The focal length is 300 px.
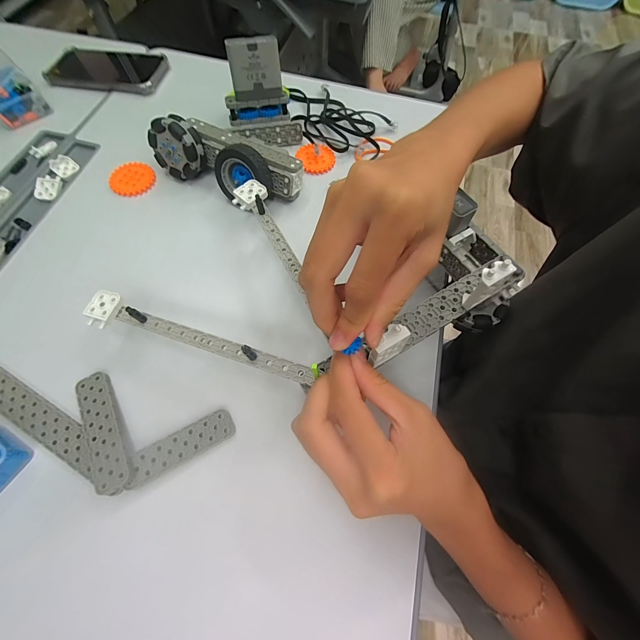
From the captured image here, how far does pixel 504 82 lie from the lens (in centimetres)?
25.5

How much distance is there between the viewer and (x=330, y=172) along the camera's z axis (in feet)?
1.254

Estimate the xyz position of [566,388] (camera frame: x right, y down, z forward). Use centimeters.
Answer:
(19.9, 5.5, 24.3)

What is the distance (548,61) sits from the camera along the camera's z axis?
25.8cm

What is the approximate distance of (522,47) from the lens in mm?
1724

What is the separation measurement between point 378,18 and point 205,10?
0.638 metres

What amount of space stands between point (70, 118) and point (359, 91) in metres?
0.405

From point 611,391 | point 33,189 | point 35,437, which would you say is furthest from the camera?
point 33,189

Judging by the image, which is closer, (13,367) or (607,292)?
(607,292)

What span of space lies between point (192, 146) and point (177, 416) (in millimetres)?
281

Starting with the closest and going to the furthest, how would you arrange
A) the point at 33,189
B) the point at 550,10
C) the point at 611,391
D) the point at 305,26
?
the point at 611,391, the point at 33,189, the point at 305,26, the point at 550,10

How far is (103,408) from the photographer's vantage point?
9.83 inches

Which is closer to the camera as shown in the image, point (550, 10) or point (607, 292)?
point (607, 292)

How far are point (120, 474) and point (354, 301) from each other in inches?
8.62

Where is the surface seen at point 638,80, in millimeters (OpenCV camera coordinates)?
(222, -167, 209)

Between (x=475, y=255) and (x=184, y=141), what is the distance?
12.65 inches

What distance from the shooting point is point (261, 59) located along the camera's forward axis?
0.326 meters

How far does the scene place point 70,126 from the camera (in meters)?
0.394

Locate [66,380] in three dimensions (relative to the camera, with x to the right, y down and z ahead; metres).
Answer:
(-0.221, 0.053, 0.262)

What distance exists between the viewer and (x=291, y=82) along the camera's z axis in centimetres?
43.5

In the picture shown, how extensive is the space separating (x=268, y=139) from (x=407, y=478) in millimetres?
403

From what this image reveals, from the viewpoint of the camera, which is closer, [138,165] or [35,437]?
[35,437]

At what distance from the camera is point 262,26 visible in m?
0.741
